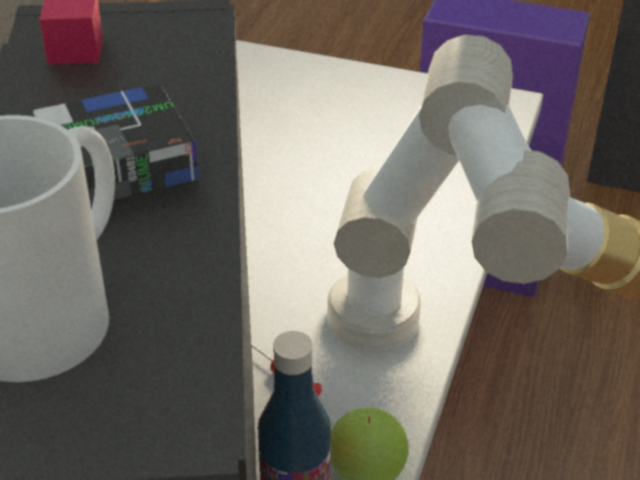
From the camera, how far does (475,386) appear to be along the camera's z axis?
1.99m

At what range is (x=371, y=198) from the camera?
1.03 m

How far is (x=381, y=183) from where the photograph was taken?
1013 mm

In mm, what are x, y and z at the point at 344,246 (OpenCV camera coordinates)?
(24, 6, 1040)

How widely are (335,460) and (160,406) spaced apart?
0.47 metres

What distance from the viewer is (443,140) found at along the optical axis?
0.94 metres

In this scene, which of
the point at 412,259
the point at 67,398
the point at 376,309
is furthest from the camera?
the point at 412,259

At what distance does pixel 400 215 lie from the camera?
102.0cm

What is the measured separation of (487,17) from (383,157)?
23.64 inches

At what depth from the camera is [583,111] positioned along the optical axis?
2.72m

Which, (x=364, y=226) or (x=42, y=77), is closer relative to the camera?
(x=42, y=77)

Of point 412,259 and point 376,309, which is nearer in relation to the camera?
point 376,309

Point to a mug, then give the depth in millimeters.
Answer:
[50, 247], 480 millimeters

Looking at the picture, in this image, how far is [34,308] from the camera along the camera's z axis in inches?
19.47

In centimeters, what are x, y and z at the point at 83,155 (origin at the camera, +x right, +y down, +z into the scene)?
(-13.8, -4.9, 61.8)

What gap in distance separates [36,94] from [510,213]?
1.204 feet

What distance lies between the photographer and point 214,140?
0.68 metres

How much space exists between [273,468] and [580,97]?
6.953ft

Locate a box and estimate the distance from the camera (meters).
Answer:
[133, 138], 0.632 meters
